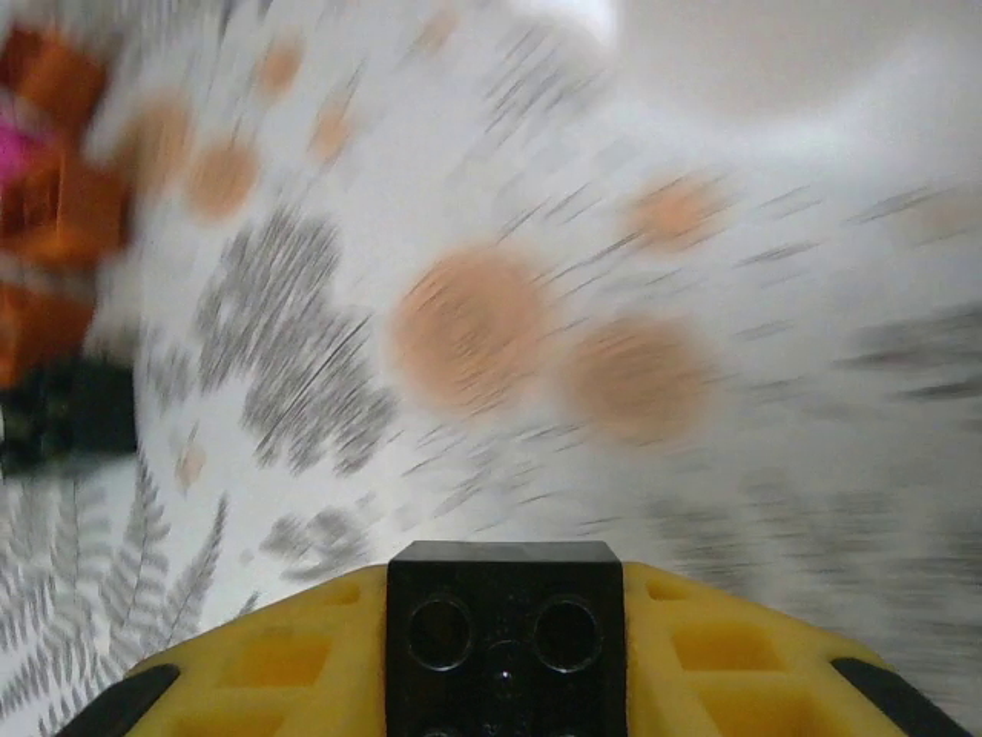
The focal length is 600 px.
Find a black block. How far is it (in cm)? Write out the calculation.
Pixel: (507, 641)
Edges: (387, 639), (625, 639)
Size in pixels = 625 − 387 = 238 px
Real size ≈ 2.7 cm
Distance from the camera = focal length × real size ÷ size in pixels = 600 × 2.7 ÷ 238 = 6.8 cm
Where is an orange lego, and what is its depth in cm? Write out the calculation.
Pixel: (46, 72)
Edges: (31, 106), (70, 45)
Size in pixels = √((70 − 31)² + (106 − 45)²) = 72 px
Real size ≈ 2.5 cm
Distance from the camera = focal length × real size ÷ size in pixels = 600 × 2.5 ÷ 72 = 20.8 cm
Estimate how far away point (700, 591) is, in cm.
8.0
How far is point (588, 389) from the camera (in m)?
0.131
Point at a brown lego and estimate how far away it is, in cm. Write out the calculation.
Pixel: (63, 211)
Edges: (63, 149), (63, 267)
Size in pixels = 267 − 149 = 118 px
Real size ≈ 3.7 cm
Distance from the camera = focal length × real size ÷ size in pixels = 600 × 3.7 ÷ 118 = 18.8 cm
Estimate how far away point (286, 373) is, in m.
0.164
